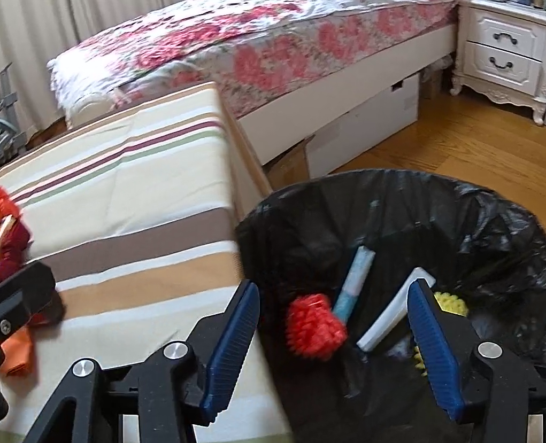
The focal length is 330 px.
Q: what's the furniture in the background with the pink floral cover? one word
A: Bed
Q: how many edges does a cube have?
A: A cube has 12 edges.
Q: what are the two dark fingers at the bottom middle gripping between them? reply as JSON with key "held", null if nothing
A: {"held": null}
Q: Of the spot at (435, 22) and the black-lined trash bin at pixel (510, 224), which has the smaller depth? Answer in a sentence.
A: The black-lined trash bin at pixel (510, 224) is closer.
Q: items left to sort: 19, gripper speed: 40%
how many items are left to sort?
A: 19 items
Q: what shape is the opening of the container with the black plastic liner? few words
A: Roughly round
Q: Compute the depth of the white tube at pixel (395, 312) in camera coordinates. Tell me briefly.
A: Somewhere near 282 mm.
